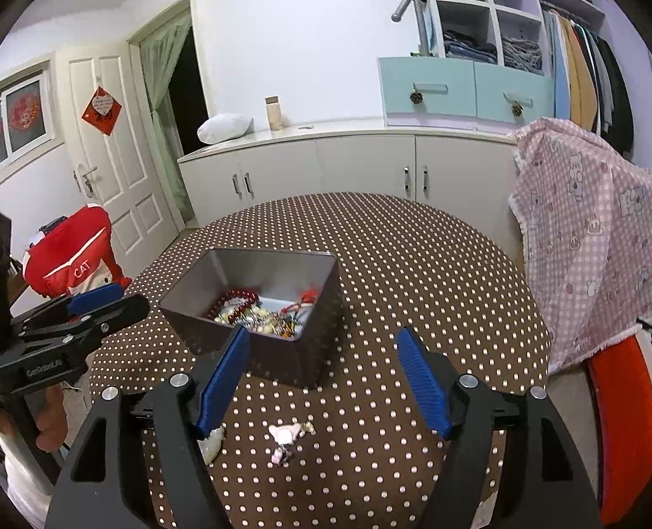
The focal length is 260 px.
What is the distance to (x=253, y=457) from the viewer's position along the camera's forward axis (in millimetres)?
144

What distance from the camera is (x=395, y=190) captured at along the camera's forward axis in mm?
942

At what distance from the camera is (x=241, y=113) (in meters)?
1.349

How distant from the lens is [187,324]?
0.186m

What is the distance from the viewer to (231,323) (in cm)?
24.4

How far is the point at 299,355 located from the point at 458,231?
0.296 meters

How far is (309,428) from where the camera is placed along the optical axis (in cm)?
16.0

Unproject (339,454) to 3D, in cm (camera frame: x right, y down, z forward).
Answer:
(0.9, 13.0, 14.3)

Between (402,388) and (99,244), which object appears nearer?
(402,388)

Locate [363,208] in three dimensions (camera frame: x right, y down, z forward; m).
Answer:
(0.064, -0.096, 0.435)

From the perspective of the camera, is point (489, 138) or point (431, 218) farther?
point (489, 138)

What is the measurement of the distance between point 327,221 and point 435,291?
8.51 inches

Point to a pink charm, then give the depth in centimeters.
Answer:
[286, 437], 15.2 centimeters

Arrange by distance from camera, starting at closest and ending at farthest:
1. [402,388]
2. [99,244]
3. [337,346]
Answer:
[402,388] → [337,346] → [99,244]

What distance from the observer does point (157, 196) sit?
1855mm

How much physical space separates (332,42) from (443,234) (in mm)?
1267

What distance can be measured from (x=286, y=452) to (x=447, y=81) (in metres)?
1.091

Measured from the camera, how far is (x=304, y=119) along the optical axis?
1282 millimetres

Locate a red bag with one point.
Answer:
(70, 262)
